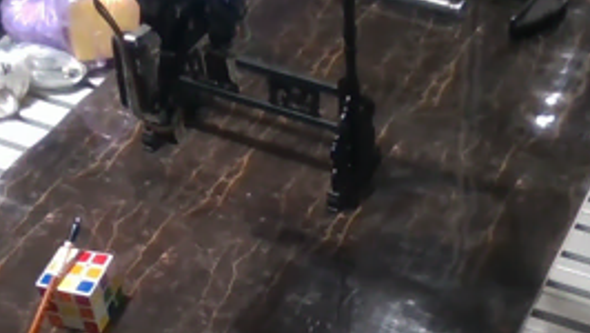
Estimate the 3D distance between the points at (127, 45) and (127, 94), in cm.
4.5
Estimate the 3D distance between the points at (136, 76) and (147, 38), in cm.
2.9
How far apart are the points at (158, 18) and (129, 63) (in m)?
0.038
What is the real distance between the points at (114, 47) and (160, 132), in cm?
8.1
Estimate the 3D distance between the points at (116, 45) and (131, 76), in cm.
2.4
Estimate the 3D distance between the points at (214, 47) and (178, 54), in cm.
8.8
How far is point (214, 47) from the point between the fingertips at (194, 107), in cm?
5.2
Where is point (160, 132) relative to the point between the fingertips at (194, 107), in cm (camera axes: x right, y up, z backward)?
-2.0, -2.8, 4.6
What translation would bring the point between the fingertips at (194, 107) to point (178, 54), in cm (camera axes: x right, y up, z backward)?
-0.1, 2.3, 7.8
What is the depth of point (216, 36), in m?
0.829
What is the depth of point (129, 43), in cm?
71.8
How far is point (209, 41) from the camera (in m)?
0.834
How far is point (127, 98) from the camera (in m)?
0.755
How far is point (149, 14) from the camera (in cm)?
73.1
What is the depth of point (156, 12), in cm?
72.8
